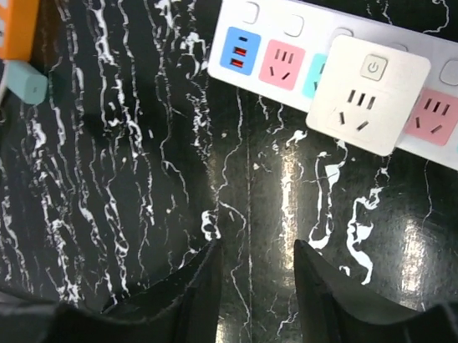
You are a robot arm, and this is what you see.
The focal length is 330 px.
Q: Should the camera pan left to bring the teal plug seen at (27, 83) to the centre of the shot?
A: yes
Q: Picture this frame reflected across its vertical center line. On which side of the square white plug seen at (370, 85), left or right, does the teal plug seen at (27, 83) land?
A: right
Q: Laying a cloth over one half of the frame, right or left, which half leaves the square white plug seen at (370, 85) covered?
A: right
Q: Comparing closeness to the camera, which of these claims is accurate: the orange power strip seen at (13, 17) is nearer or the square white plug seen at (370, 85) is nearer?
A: the square white plug is nearer
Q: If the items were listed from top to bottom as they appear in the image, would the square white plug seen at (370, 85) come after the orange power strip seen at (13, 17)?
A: yes
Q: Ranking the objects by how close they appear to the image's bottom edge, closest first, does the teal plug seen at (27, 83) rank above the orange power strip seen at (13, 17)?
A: yes
